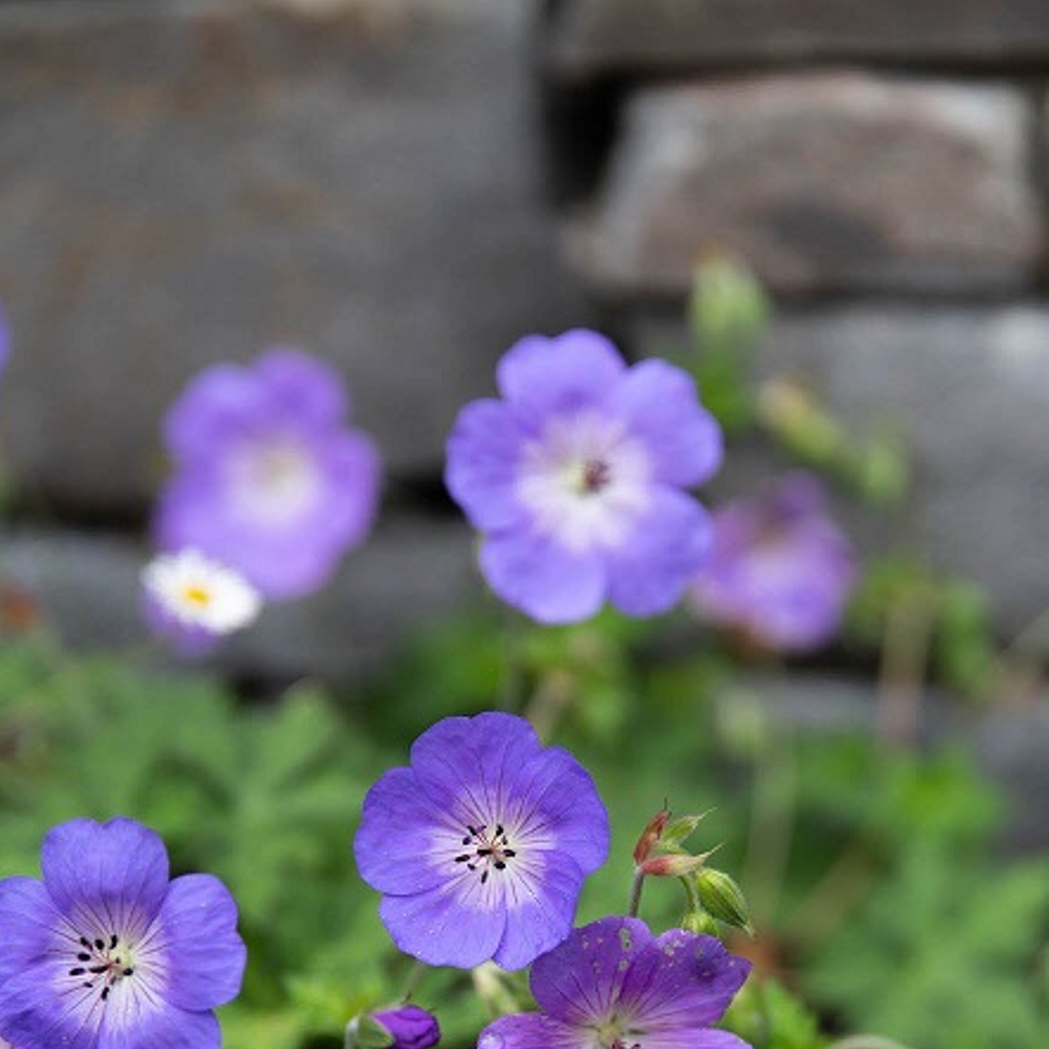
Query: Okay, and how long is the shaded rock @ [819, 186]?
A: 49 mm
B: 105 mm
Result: B
